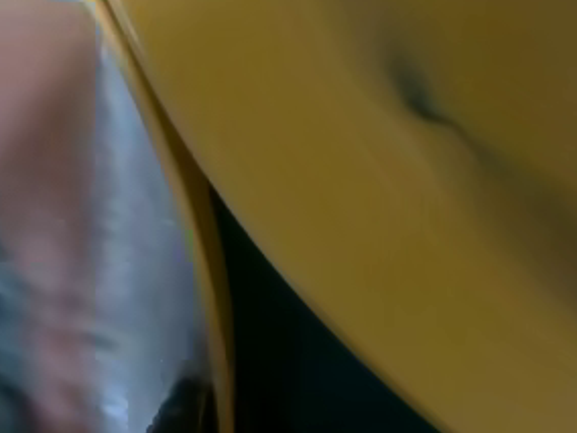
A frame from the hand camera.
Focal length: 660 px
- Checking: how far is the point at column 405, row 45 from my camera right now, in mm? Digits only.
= 68
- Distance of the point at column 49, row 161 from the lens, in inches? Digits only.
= 3.6
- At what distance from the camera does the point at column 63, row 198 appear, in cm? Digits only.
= 9.2
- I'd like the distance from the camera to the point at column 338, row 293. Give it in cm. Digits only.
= 6.5
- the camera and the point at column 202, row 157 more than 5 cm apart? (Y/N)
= Y
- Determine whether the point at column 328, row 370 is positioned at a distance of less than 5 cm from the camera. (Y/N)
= N
